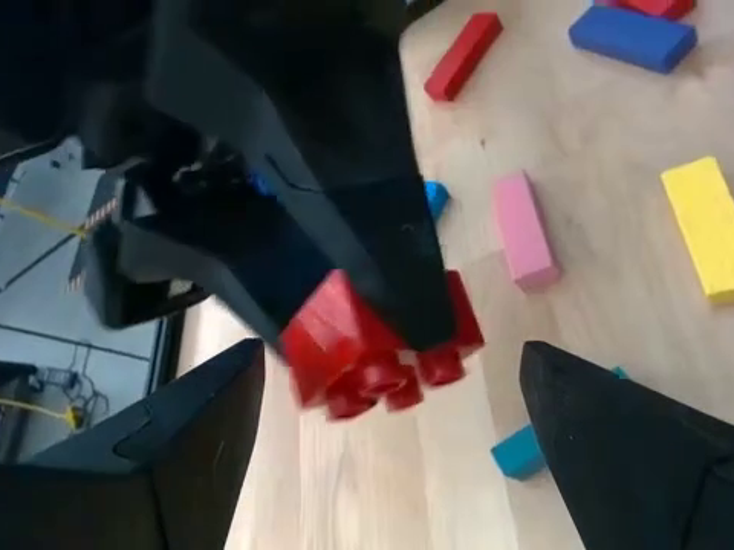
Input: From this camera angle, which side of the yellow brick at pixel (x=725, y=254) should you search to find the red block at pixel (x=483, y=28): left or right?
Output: Left.
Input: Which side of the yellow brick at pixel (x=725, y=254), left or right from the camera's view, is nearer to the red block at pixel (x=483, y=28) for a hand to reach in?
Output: Left.
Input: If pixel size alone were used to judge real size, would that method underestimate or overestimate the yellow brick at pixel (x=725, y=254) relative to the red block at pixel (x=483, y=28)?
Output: Overestimate.
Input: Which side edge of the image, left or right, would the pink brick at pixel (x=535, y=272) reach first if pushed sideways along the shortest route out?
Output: Right.
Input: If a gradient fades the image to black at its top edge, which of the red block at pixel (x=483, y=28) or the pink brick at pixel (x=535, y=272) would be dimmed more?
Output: The red block.
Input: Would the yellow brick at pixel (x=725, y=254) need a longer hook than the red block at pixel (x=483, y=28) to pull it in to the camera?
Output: No.
